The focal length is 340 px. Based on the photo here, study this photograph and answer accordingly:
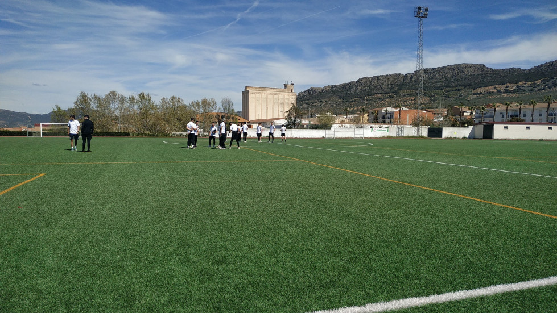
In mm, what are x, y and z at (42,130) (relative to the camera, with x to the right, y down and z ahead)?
(-33778, -3744, 48125)

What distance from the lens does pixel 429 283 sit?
10.1ft

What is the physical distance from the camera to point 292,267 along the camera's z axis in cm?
341

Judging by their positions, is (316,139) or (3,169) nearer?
(3,169)

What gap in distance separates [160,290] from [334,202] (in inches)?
162

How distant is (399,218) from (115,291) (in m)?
4.07

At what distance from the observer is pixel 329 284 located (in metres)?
3.06

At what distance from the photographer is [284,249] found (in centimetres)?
391

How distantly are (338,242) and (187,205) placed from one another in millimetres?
3033

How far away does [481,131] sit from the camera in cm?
6144

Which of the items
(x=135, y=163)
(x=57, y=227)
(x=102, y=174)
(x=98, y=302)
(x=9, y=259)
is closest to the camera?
(x=98, y=302)

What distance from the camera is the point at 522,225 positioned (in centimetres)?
495

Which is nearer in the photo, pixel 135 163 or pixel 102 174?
pixel 102 174

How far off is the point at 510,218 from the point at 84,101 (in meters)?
81.6

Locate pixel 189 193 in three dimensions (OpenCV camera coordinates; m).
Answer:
(-1.91, 0.79, 7.22)

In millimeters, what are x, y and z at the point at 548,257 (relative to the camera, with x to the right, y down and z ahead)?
(2975, 1117, 3711)

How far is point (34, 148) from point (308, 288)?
23.2 m

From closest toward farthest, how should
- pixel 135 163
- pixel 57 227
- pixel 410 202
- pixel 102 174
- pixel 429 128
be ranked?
pixel 57 227 < pixel 410 202 < pixel 102 174 < pixel 135 163 < pixel 429 128

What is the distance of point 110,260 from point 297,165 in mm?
9976

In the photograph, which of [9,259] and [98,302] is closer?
[98,302]

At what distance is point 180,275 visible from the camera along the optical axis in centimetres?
322

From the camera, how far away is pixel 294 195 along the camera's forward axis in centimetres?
708

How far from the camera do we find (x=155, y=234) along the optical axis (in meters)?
4.44
